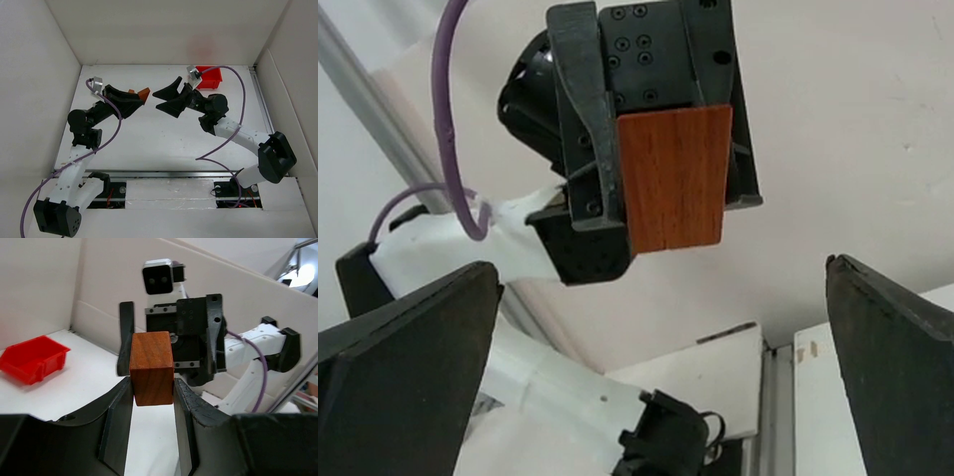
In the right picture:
Along the tool axis, the block at <674, 179> sits beyond the tool tip by 3.1 cm.
Relative to the jaws, the side-to-side position of the block at <674, 179> is 0.3 cm to the right.
